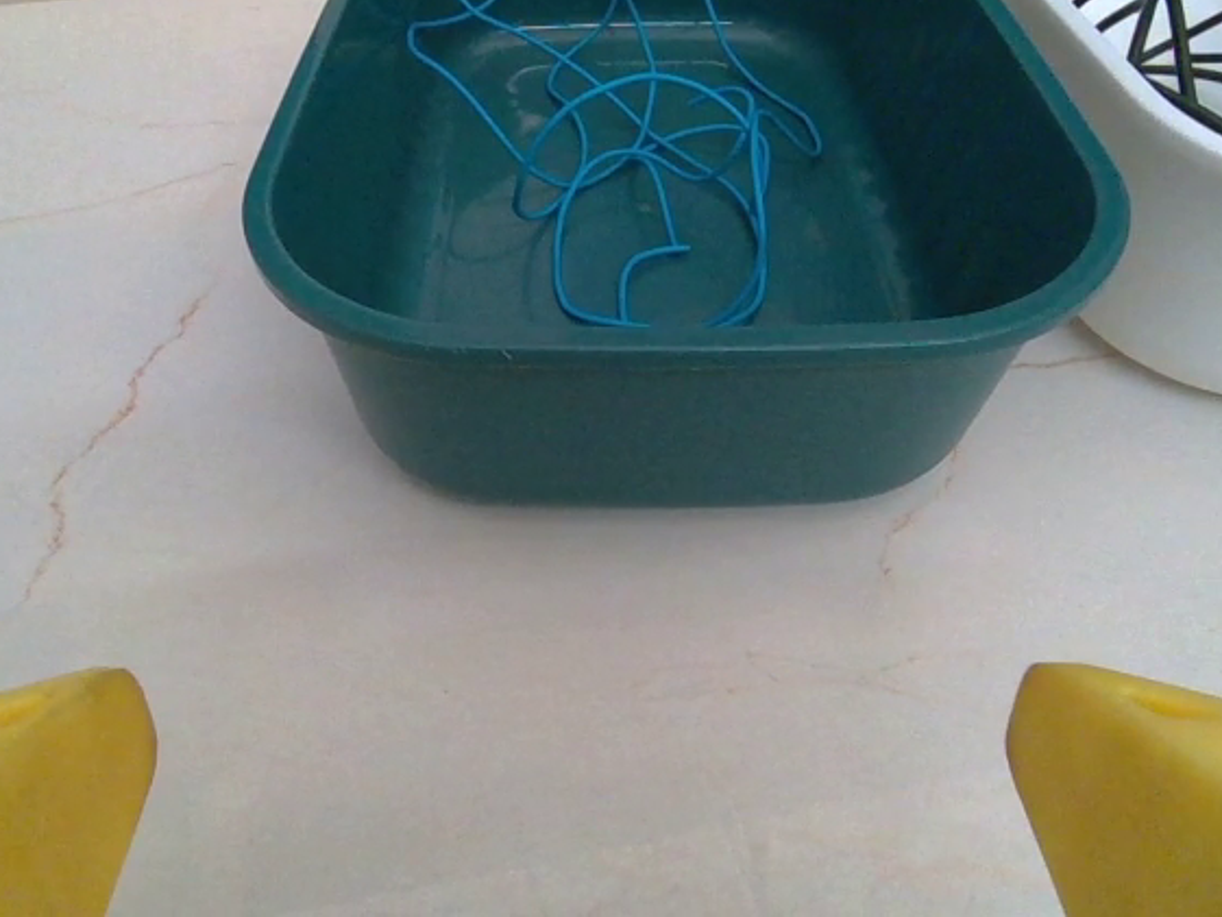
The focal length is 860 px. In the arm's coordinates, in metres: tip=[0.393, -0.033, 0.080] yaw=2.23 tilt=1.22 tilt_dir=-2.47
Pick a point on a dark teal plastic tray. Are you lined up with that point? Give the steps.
Dark teal plastic tray: at (957, 225)
Spot straight below the gripper: (585, 880)
Error right in the picture ≈ 0.091 m
Error up in the picture ≈ 0.133 m
Picture right, in the arm's axes = (cos(yaw), sin(yaw)) = (cos(2.23), sin(2.23)) = (-0.612, 0.790)
Picture up, in the arm's axes = (-sin(yaw), cos(yaw)) = (-0.790, -0.612)
Move = error right × picture right + error up × picture up = 0.091 × (-0.612, 0.790) + 0.133 × (-0.790, -0.612) = (-0.161, -0.010) m
Target = tip + move = (0.393, -0.033) + (-0.161, -0.010) = (0.232, -0.043) m
Distance to move = √((-0.161)² + (-0.010)²) = 0.161 m
Lined up (within 0.02 m)? 0.161 ≥ 0.02, so no
